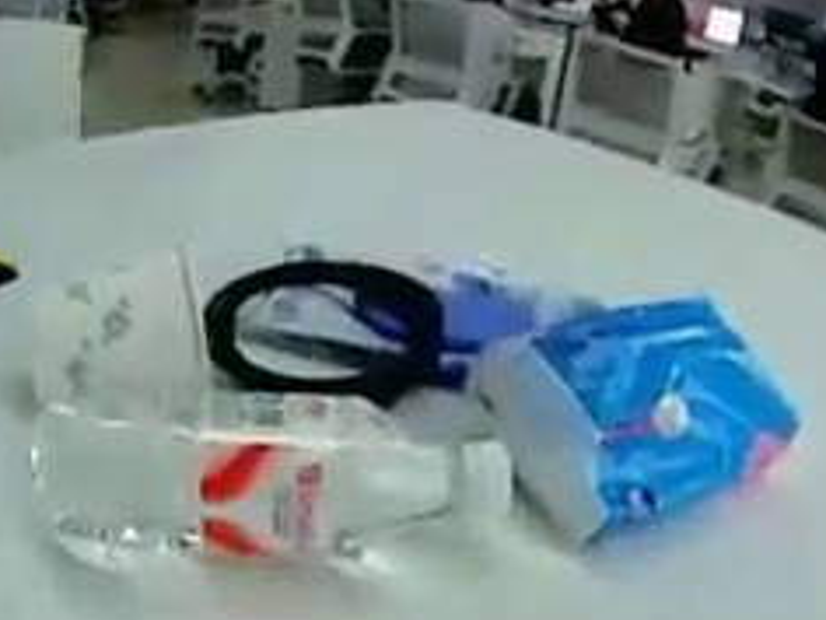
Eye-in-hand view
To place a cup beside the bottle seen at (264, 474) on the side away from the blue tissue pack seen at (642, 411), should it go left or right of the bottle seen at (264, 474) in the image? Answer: left
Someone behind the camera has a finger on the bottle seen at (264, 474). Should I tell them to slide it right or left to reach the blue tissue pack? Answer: right
